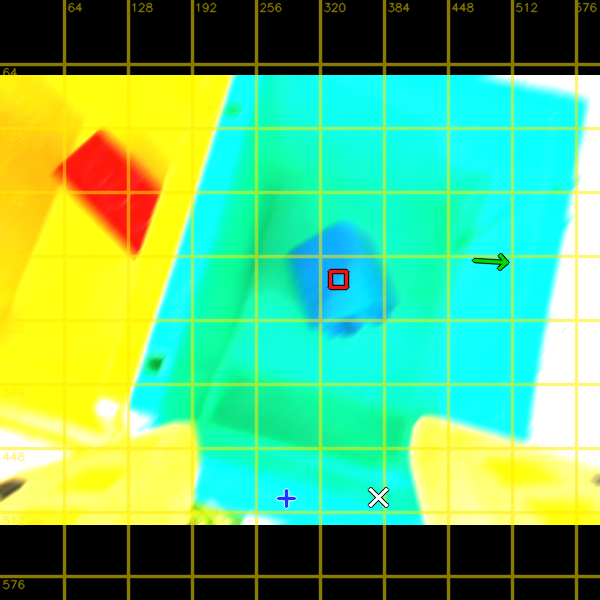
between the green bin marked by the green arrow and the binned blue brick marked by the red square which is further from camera the binned blue brick
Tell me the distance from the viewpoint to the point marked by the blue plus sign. approx. 141 millimetres
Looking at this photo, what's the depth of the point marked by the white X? approx. 146 millimetres
